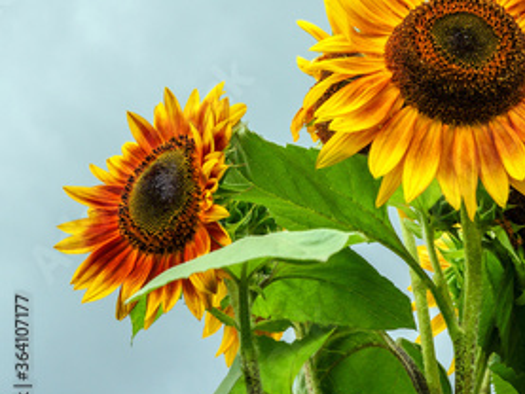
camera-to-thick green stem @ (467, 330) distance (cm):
96.7
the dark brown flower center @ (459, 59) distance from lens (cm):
96.5
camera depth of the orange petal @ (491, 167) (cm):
93.9
